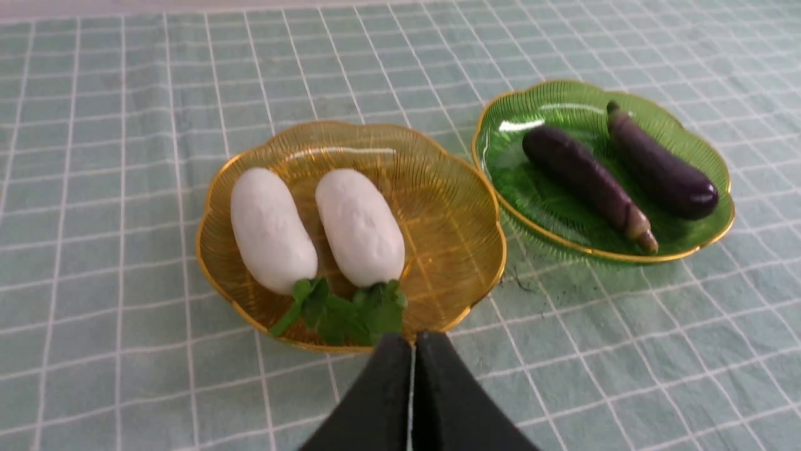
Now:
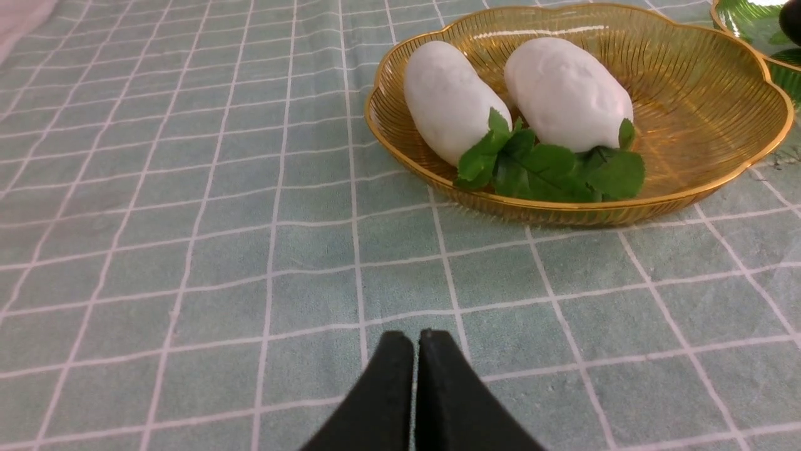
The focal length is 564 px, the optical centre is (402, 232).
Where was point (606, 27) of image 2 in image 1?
[397, 149]
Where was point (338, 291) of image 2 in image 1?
[177, 417]
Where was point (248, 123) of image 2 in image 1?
[84, 229]
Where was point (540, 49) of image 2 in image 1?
[341, 190]
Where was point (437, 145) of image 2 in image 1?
[258, 279]
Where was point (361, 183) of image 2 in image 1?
[194, 301]
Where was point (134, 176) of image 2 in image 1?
out of view
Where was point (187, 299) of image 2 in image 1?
[45, 432]
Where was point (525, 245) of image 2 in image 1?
[324, 365]
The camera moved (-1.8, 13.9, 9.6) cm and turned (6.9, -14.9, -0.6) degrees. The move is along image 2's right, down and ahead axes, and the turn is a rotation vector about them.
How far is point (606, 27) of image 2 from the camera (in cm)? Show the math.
In image 1: (397, 149)
Lens distortion: small
Without the rotation = (397, 149) rotated by (-6.9, 14.9, 0.6) degrees = (547, 217)
Shift in y = 217 - 27 = 190 px
Pixels from centre = 217 - 232 = -15 px
Depth = (focal length · move down - pixels from centre · move ahead) / shift = (564 · 13.9 - (-15) · 9.6) / 190 = (7839.6 - (-144)) / 190 = 7983.6 / 190 = 42.0 cm
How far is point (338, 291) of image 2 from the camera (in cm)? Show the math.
In image 1: (177, 417)
Lens distortion: small
Without the rotation = (177, 417) rotated by (-6.9, 14.9, 0.6) degrees = (326, 479)
Shift in y = 479 - 291 = 188 px
Pixels from centre = 479 - 232 = 247 px
Depth = (focal length · move down - pixels from centre · move ahead) / shift = (564 · 13.9 - 247 · 9.6) / 188 = (7839.6 - 2371.2) / 188 = 5468.4 / 188 = 29.1 cm
